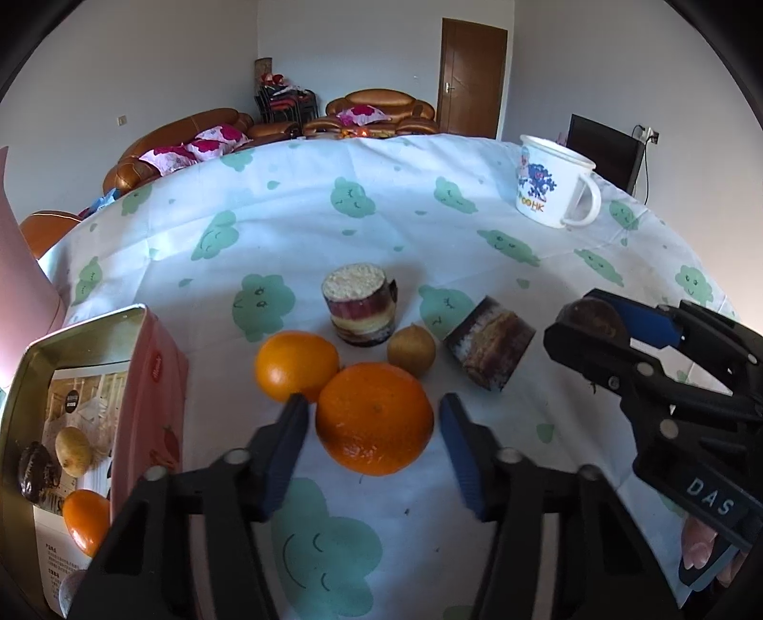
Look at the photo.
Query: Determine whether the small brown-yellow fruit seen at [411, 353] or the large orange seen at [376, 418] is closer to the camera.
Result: the large orange
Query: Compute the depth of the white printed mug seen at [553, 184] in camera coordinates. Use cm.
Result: 24.9 cm
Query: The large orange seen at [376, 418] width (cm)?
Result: 4.5 cm
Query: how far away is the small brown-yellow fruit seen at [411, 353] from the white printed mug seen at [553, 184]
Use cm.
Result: 27.1 cm
